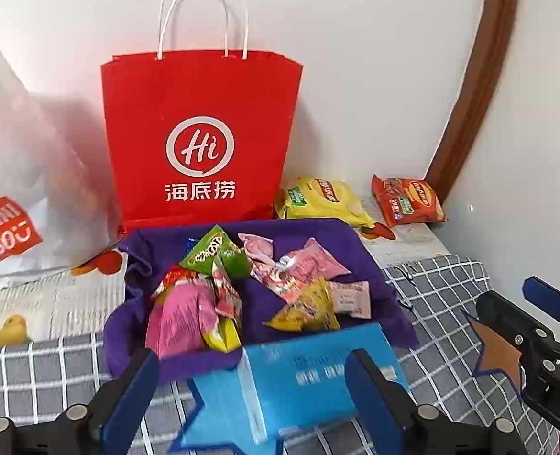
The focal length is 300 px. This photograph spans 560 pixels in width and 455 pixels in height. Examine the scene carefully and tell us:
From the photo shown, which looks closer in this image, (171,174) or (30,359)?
(30,359)

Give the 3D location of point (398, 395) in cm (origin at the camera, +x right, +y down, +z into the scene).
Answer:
(3.9, 5.1, 7.6)

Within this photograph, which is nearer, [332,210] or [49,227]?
[49,227]

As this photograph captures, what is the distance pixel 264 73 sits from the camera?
306 millimetres

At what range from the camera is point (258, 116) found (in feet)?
1.120

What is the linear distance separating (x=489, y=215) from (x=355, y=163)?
341 millimetres

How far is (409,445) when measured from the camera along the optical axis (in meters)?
0.058

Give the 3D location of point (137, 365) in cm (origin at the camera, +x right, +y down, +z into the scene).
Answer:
(-4.8, 4.6, 8.4)

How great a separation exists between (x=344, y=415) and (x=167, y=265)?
293 millimetres

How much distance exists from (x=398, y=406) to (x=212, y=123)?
0.335 metres

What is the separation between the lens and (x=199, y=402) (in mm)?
247

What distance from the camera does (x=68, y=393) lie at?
0.687ft

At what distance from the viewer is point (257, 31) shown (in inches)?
14.17

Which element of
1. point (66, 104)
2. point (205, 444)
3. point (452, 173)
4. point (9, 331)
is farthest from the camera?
point (452, 173)

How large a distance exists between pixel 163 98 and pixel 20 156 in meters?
0.170

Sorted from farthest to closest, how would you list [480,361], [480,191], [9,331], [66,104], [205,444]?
1. [480,191]
2. [480,361]
3. [66,104]
4. [9,331]
5. [205,444]

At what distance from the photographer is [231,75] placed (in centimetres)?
29.7

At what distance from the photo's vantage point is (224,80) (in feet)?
0.979

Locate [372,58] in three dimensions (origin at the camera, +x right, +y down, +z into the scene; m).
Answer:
(0.167, -0.304, 0.443)

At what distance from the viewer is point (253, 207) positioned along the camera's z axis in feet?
1.406

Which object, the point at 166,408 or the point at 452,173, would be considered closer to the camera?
the point at 166,408

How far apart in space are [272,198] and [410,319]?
266 mm

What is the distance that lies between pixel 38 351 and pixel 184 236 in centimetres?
25.5
